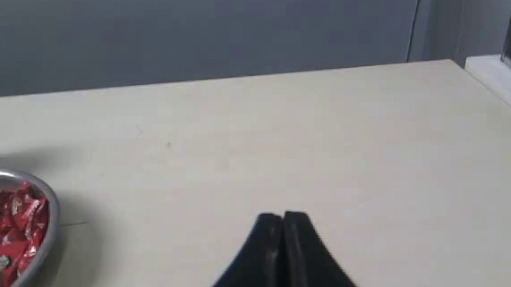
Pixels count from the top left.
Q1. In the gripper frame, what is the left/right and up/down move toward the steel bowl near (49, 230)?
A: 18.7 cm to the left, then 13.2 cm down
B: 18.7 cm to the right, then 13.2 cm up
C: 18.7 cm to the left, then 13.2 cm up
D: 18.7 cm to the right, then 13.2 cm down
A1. A

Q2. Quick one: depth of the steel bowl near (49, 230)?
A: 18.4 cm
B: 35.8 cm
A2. B

